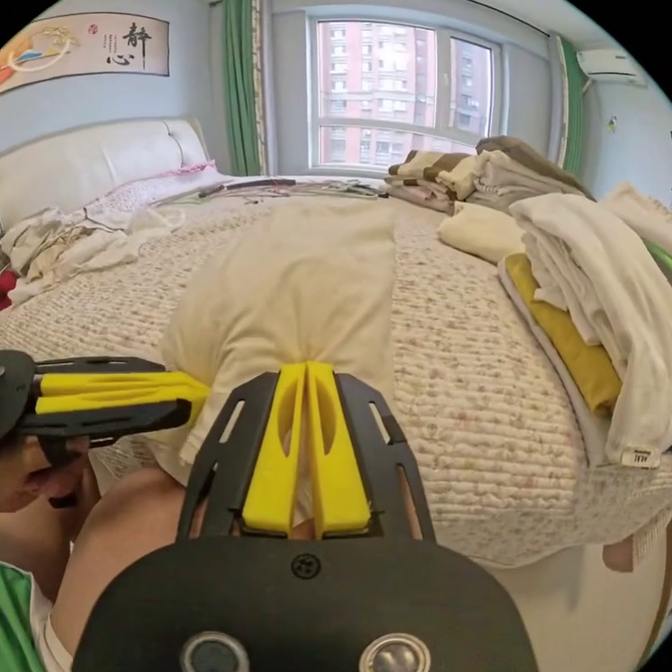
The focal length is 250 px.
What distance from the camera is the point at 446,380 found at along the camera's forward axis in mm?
216

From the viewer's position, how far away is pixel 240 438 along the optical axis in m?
0.073

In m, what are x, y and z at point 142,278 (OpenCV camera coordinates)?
(-0.341, -0.116, 0.367)

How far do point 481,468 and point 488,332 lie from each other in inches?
6.41

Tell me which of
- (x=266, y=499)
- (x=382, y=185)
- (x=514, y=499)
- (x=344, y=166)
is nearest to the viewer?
(x=266, y=499)

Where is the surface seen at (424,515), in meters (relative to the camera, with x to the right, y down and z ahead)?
(0.026, 0.048, 0.057)

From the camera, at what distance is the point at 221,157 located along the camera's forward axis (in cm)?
205.8

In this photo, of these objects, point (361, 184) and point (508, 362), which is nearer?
point (508, 362)

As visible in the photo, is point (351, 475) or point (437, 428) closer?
point (351, 475)

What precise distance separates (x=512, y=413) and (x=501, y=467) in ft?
0.160

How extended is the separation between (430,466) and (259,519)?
15.6 cm

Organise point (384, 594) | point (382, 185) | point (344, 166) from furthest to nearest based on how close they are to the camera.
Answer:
point (344, 166) → point (382, 185) → point (384, 594)

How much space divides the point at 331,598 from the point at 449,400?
0.635 ft

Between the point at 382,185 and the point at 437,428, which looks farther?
the point at 382,185

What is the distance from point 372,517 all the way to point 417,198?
1089 mm

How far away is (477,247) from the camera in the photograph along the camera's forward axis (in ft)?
1.550

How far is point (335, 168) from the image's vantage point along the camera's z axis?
7.679 feet

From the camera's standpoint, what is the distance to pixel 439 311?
0.300m

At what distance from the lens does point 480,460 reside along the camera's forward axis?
16.9 cm

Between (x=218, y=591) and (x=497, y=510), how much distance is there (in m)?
0.228

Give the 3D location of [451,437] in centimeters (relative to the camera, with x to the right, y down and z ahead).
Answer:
(9.3, 7.6, 17.8)

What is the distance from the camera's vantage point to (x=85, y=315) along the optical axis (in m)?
0.277

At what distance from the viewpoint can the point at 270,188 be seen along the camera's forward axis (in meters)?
1.159
